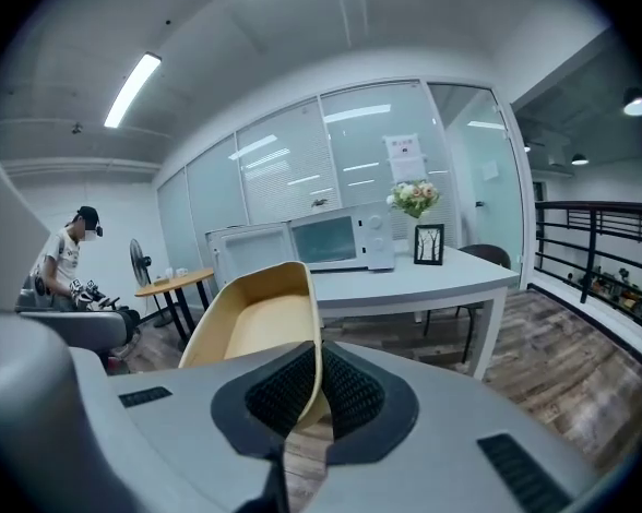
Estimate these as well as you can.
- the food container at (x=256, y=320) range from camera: 16.7 cm
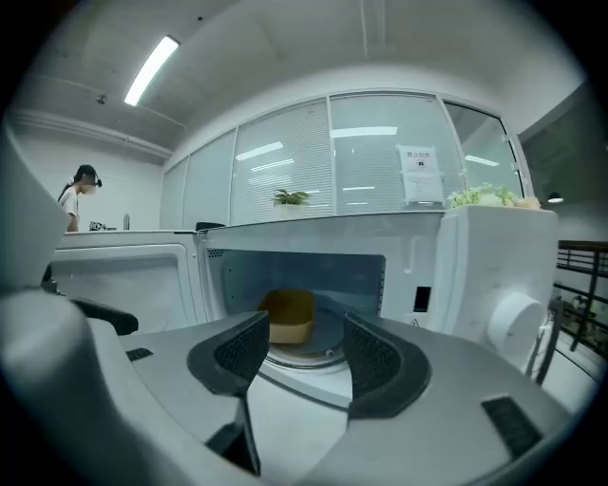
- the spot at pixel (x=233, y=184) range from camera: 139.1 cm
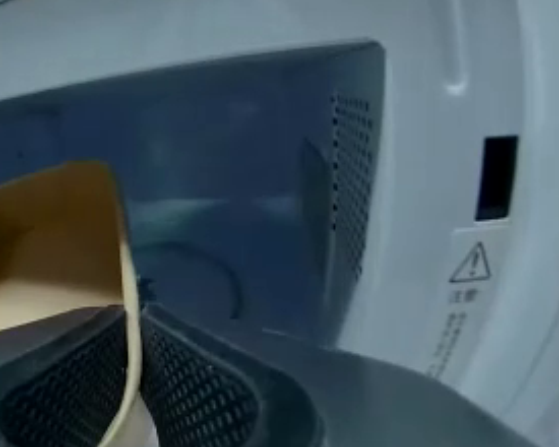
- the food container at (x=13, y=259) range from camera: 13.7 cm
